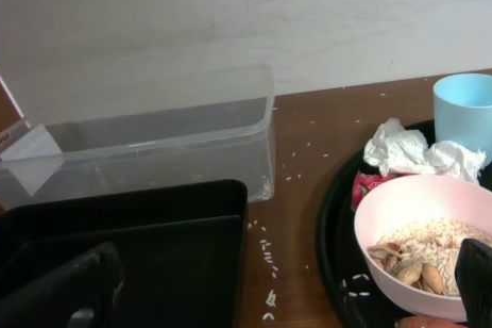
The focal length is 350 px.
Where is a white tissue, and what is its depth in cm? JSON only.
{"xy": [399, 152], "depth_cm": 37.9}
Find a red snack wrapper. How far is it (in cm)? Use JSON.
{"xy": [362, 179], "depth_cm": 36.2}
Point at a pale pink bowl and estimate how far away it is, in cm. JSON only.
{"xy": [417, 198], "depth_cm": 30.0}
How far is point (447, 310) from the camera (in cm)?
20.7
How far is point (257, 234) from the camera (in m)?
0.338
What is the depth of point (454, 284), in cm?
23.2
